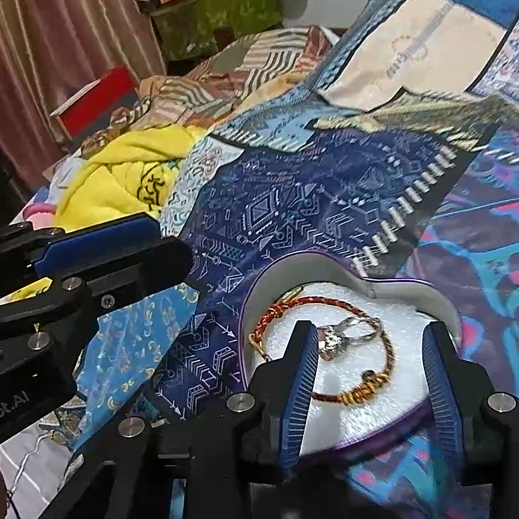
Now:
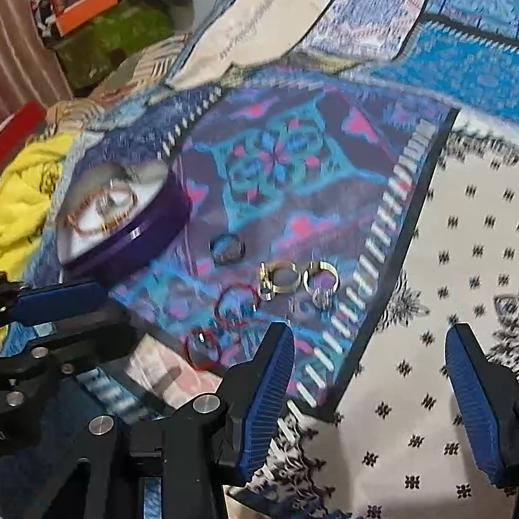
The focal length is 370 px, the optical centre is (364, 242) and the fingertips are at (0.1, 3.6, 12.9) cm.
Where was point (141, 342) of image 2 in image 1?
out of view
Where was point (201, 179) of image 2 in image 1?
[464, 305]
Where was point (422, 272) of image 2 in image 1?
out of view
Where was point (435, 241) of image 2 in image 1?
out of view
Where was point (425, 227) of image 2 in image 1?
out of view
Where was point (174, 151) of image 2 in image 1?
[402, 237]
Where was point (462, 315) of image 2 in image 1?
out of view
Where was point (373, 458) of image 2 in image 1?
out of view
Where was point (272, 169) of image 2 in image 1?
out of view
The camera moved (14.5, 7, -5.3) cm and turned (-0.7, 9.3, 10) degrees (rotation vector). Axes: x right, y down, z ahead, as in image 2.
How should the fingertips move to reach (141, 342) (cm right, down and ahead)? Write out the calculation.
Same point in image 1: out of view, so can't triangulate
Depth by eye ~ 17.0 cm
Right of the camera ~ -12.2 cm
Down from the camera ~ 5.5 cm
Offset = (right, down, depth) - fingertips = (-12.2, 5.5, 17.0) - (0.1, 3.6, 12.9) = (-12.3, 1.9, 4.1) cm
Would closing now pinch that exact spot? no
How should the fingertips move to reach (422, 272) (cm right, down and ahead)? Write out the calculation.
Same point in image 1: out of view, so can't triangulate
Depth by eye ~ 20.1 cm
Right of the camera = (x - centre x) * depth / focal length = (422 - 364) * 20.1 / 370 = 3.2 cm
Down from the camera = (y - centre y) * depth / focal length = (272 - 242) * 20.1 / 370 = 1.6 cm
Offset = (right, down, depth) - fingertips = (3.2, 1.6, 20.1) - (0.1, 3.6, 12.9) = (3.1, -2.0, 7.2) cm
Would closing now pinch that exact spot? no
